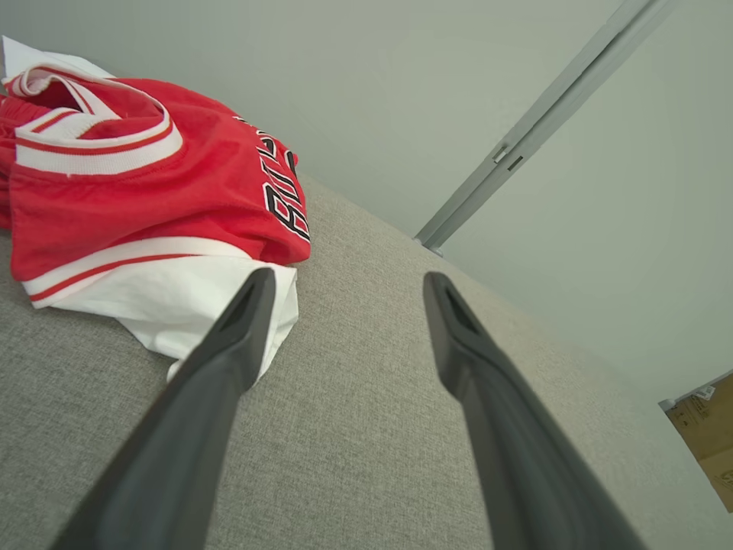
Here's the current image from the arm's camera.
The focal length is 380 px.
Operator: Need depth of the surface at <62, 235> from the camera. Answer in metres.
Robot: Roughly 0.154 m.
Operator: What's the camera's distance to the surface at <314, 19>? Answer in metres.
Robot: Roughly 0.521 m.
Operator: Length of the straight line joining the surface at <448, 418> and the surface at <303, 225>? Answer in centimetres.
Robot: Roughly 17.5 cm.
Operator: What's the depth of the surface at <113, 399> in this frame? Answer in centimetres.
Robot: Roughly 16.0 cm.
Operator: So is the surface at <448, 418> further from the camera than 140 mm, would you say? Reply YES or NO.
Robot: YES.
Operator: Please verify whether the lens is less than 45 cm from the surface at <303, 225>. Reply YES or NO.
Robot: YES.
